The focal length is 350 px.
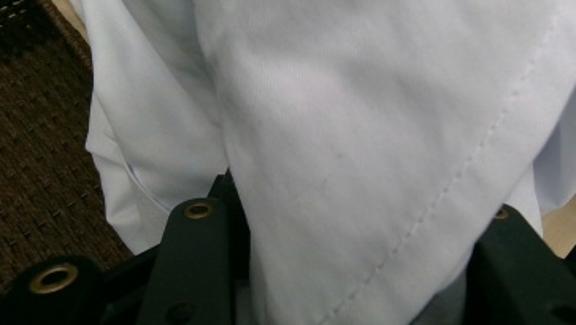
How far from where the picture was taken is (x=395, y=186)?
5.7 cm

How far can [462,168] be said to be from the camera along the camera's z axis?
0.06 metres

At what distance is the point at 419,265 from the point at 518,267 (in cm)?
1.8

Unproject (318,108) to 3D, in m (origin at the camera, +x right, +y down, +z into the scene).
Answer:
(0.005, -0.010, 0.061)

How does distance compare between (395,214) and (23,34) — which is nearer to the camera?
(395,214)

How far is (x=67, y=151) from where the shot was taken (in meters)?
0.31

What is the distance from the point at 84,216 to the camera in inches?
11.63

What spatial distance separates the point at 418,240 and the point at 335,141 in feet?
0.07

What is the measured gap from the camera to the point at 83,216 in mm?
295

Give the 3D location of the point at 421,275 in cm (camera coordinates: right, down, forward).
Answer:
(2.2, 1.9, 5.6)

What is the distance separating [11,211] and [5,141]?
62mm

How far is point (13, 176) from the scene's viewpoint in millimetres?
297

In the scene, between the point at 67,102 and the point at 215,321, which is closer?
the point at 215,321

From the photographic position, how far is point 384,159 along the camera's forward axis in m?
0.06

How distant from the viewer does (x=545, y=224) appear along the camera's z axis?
0.34 meters

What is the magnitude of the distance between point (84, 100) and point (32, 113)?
0.04 m

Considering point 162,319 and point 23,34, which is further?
point 23,34

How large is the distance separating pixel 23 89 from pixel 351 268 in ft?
1.22

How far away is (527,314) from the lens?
48 millimetres

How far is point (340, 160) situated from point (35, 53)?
0.38m

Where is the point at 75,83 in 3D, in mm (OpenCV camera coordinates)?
(-196, -73, 325)
